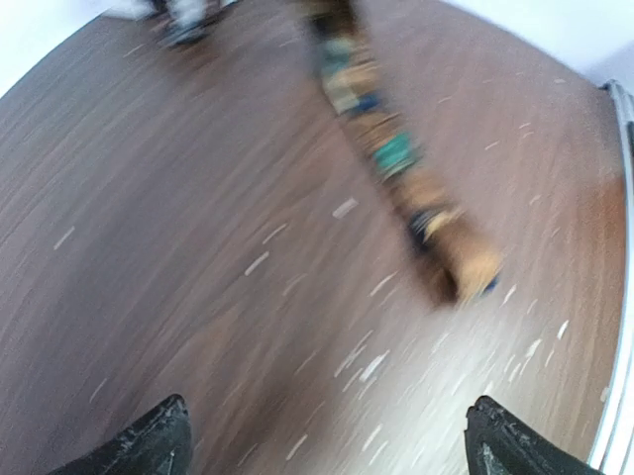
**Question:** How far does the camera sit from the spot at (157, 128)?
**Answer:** ~0.235 m

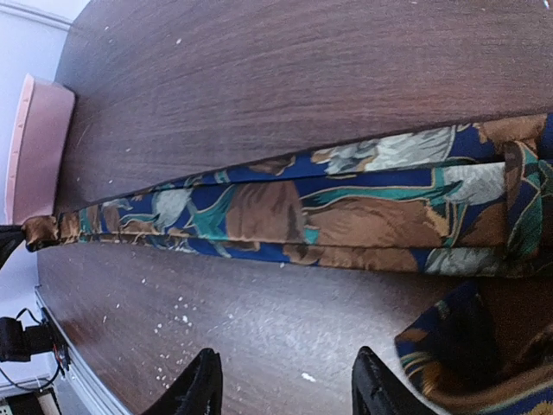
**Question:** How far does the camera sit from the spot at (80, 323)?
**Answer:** ~0.348 m

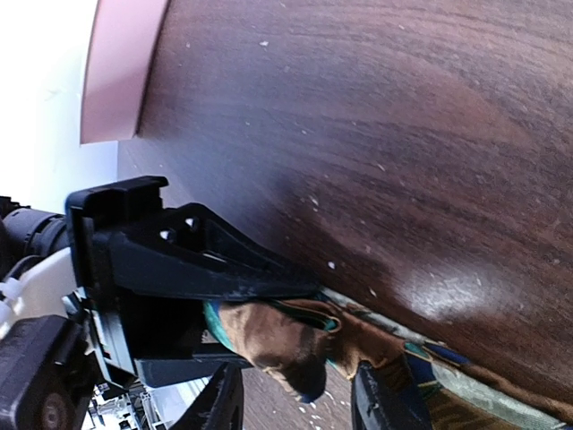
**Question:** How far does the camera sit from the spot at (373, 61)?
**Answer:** ~0.097 m

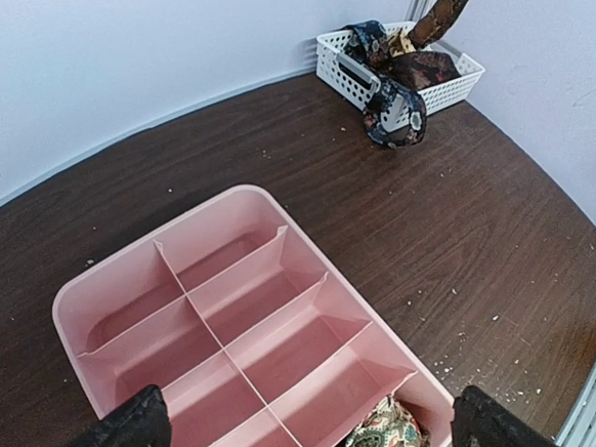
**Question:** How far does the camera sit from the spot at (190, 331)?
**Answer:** ~0.336 m

